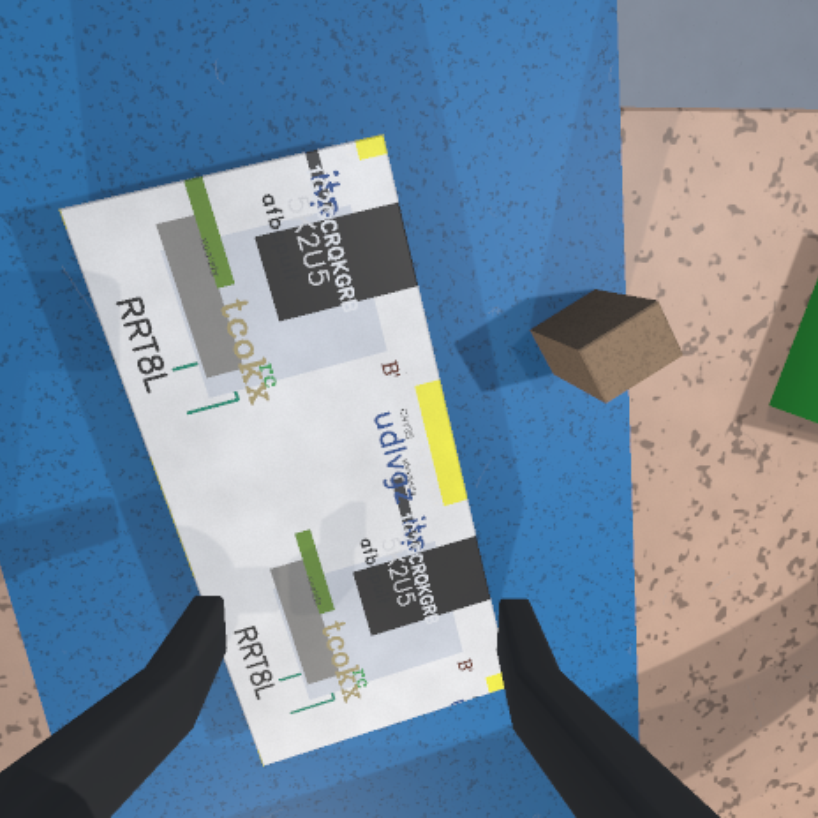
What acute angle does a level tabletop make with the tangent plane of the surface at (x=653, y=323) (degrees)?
roughly 0°
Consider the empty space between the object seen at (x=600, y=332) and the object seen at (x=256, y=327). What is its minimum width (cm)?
roughly 5cm
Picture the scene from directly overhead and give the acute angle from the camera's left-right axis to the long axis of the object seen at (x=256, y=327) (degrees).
roughly 76°
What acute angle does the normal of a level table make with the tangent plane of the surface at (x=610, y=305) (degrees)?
roughly 0°
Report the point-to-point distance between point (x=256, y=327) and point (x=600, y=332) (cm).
roughly 14cm
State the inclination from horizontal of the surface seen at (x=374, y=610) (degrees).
roughly 0°
